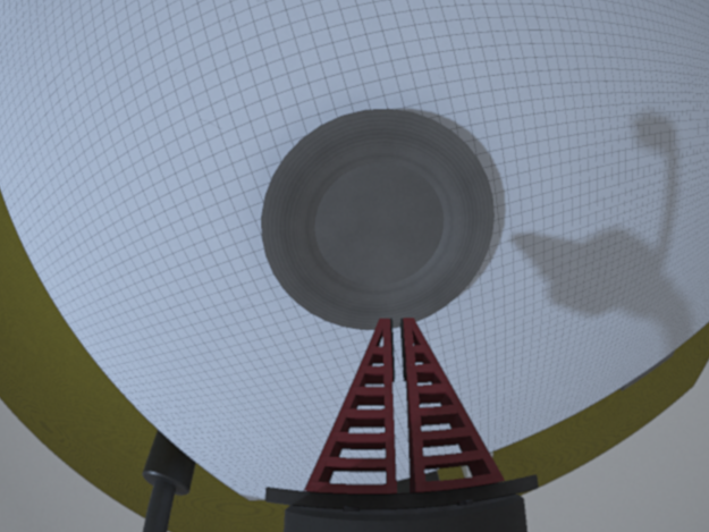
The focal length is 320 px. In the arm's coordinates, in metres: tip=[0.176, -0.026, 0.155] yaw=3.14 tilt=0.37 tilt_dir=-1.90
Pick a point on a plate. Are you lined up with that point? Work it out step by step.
Plate: pixel (377, 218)
Spot straight below the gripper: (371, 239)
Gap right in the picture: about 0.005 m
Gap up in the picture: about 0.016 m
Picture right, in the arm's axes = (cos(yaw), sin(yaw)) = (cos(3.14), sin(3.14)) = (-1.000, 0.002)
Picture up, in the arm's axes = (-sin(yaw), cos(yaw)) = (-0.002, -1.000)
Move = gap right * picture right + gap up * picture up = 0.005 * (-1.000, 0.002) + 0.016 * (-0.002, -1.000) = (-0.005, -0.016) m
New position = tip + move = (0.176, -0.026) + (-0.005, -0.016) = (0.171, -0.042) m
Length of the move = sqrt((-0.005)^2 + (-0.016)^2) = 0.017 m
Lined up (within 0.02 m)? 0.017 < 0.02, so yes
